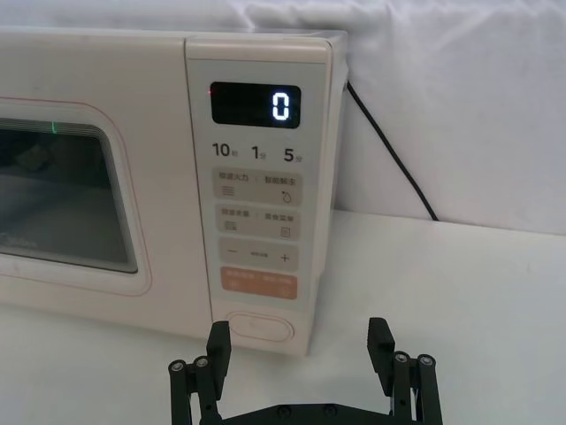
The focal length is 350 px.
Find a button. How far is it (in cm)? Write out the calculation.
Location: (250, 325)
Endpoints: (229, 321), (294, 332)
Span in the image = √((294 − 229)² + (332 − 321)²) = 66 px
Actual span ≈ 5.4 cm
Distance from the camera = focal length × actual span ÷ span in the image = 350 × 5.4 ÷ 66 = 28.6 cm
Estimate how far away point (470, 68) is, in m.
0.418
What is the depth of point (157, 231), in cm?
25.9
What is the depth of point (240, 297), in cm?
27.3
